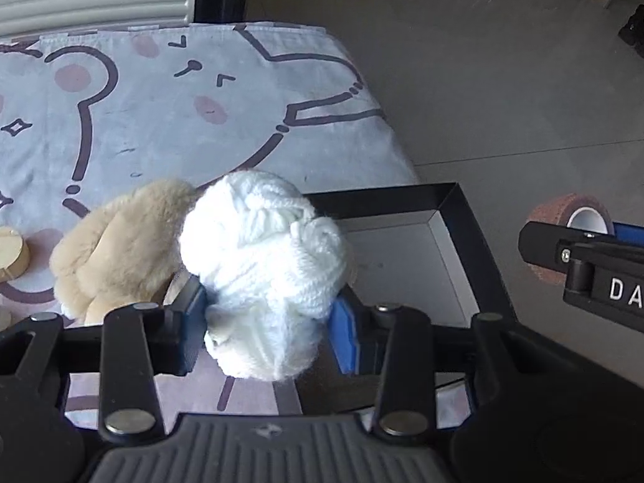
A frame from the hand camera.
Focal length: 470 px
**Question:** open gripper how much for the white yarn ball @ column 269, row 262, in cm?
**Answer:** about 4.3 cm

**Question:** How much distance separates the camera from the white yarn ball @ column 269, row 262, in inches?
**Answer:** about 5.2 in

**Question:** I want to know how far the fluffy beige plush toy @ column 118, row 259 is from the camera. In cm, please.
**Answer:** about 32.5 cm

